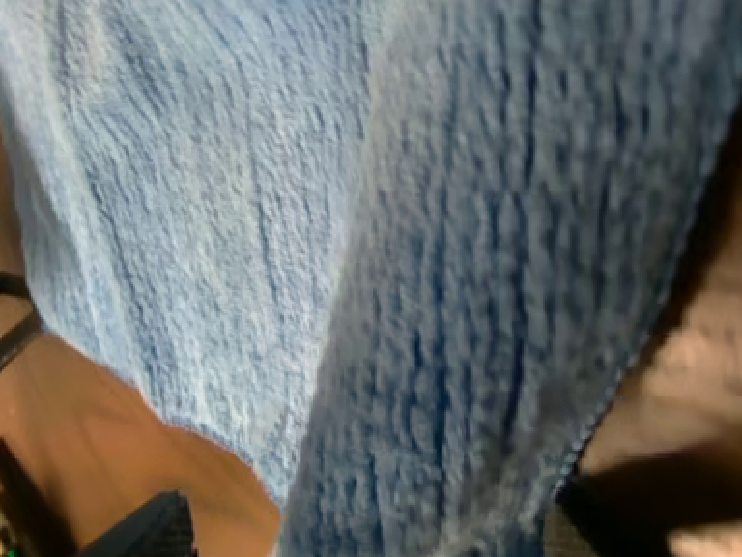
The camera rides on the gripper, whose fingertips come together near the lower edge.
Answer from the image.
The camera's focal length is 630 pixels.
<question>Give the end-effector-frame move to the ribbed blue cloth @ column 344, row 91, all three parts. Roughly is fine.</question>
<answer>0 centimeters to the left, 6 centimeters up, 3 centimeters forward</answer>
